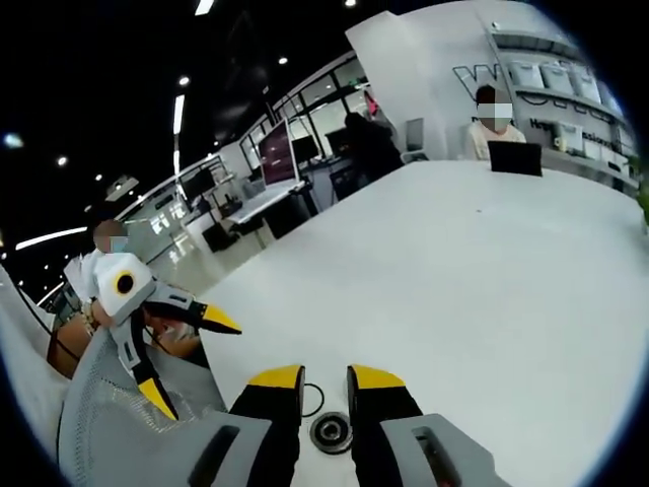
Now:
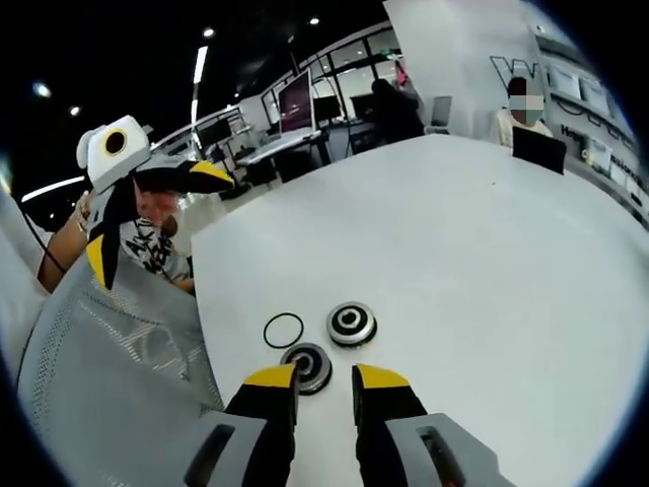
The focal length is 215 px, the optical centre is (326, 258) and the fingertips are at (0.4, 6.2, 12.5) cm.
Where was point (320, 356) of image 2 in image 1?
[346, 423]
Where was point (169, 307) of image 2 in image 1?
[186, 384]
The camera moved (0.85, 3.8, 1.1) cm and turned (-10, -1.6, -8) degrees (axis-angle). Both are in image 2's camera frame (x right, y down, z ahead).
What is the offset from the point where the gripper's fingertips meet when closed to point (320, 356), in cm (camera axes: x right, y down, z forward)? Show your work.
In image 1: (346, 423)
Lens distortion: too large to triangulate
Depth by eye ~ 15.6 cm
Right of the camera ~ -0.4 cm
Down from the camera ~ 7.7 cm
From the fingertips = (right, down, depth) - fingertips = (-0.4, 7.7, 15.6) - (0.4, 6.2, 12.5) = (-0.8, 1.5, 3.1) cm
Would the fingertips close on that exact spot? no
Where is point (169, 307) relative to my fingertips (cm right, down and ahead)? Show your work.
In image 1: (186, 384)
Lens distortion: too large to triangulate
Depth by eye ~ 23.5 cm
Right of the camera ~ -21.8 cm
Down from the camera ~ 6.9 cm
From the fingertips = (right, down, depth) - fingertips = (-21.8, 6.9, 23.5) - (0.4, 6.2, 12.5) = (-22.2, 0.7, 11.0) cm
Would the fingertips close on that exact spot? no
